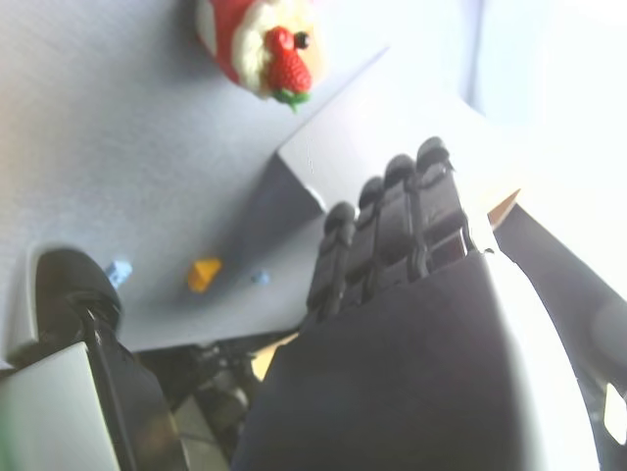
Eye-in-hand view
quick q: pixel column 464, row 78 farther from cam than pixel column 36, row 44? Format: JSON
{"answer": true}
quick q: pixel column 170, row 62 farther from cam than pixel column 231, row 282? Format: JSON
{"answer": false}
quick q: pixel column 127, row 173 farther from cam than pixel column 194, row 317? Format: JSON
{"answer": false}
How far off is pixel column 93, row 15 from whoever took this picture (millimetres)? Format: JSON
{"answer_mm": 153}
